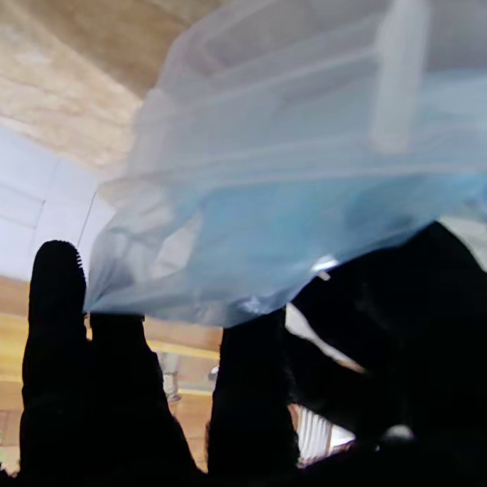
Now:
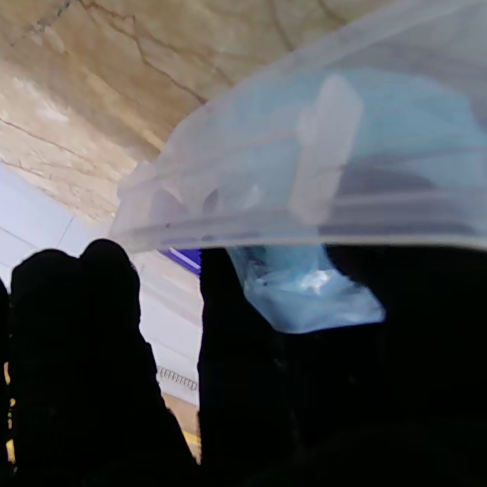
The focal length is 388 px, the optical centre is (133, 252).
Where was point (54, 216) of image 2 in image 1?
[41, 160]
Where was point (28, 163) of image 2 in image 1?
[10, 110]
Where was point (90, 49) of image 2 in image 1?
out of view
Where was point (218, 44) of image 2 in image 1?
out of view
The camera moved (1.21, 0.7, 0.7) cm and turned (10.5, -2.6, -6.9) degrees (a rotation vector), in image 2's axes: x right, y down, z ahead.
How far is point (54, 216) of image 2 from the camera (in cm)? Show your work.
In image 1: (41, 160)
Lens distortion: small
With the camera's turn undone = (41, 160) rotated by (-10.5, 2.6, 6.9) degrees = (69, 224)
Parallax in x = 69 - 54 = 15 px
Pixels from centre = 69 - 133 = -64 px
Depth = (focal length * move right - pixels from centre * move ahead) / parallax = (388 * 1.21 - (-64) * 0.7) / 15 = (469.48 - (-44.8)) / 15 = 514.28 / 15 = 34.3 cm
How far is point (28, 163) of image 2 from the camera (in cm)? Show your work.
In image 1: (10, 110)
Lens distortion: small
With the camera's turn undone = (10, 110) rotated by (-10.5, 2.6, 6.9) degrees = (47, 176)
Parallax in x = 47 - 28 = 19 px
Pixels from centre = 47 - 133 = -86 px
Depth = (focal length * move right - pixels from centre * move ahead) / parallax = (388 * 1.21 - (-86) * 0.7) / 19 = (469.48 - (-60.2)) / 19 = 529.68 / 19 = 27.9 cm
